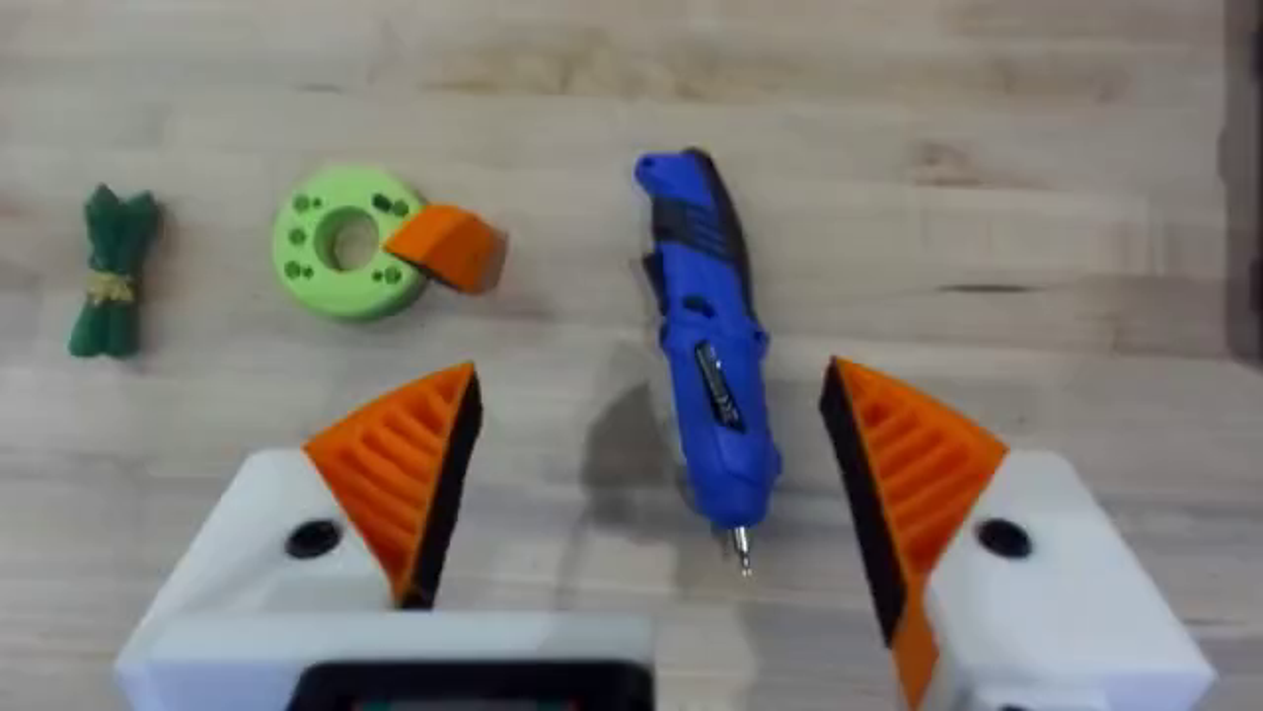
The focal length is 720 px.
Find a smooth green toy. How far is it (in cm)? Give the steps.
Position in the image: (366, 293)
Endpoints: (349, 166), (349, 318)
Span in the image = 318 - 166 = 152 px
Real span ≈ 8.7 cm
Distance from the camera = focal length * real span / span in the image = 720 * 8.7 / 152 = 41.2 cm
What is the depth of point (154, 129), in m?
0.441
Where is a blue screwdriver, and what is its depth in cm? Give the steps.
Position in the image: (713, 336)
Endpoints: (674, 153), (753, 525)
Span in the image = sqrt((753 - 674)^2 + (525 - 153)^2) = 380 px
Real span ≈ 19.7 cm
Distance from the camera = focal length * real span / span in the image = 720 * 19.7 / 380 = 37.3 cm
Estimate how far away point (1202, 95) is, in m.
0.406
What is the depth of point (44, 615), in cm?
41.0
